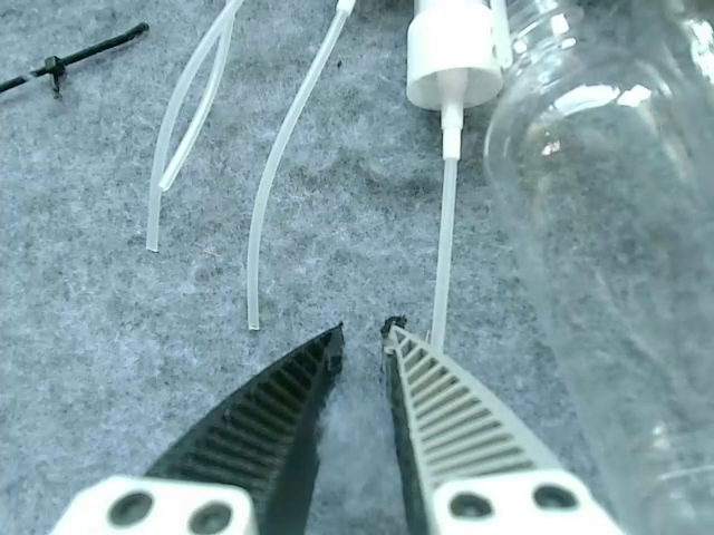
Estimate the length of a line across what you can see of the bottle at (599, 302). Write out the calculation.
Real span ≈ 10.9 cm
Endpoints: (599, 25), (599, 463)
Span in the image = 463 − 25 = 438 px
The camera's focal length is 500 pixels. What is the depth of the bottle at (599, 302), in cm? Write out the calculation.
Depth = focal length × real span ÷ span in the image = 500 × 10.9 ÷ 438 = 12.4 cm
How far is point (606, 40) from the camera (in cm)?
12.7
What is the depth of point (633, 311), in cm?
12.2
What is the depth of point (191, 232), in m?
0.150
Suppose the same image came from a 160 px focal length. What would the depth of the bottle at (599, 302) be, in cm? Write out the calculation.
Depth = focal length × real span ÷ span in the image = 160 × 10.9 ÷ 438 = 4.0 cm
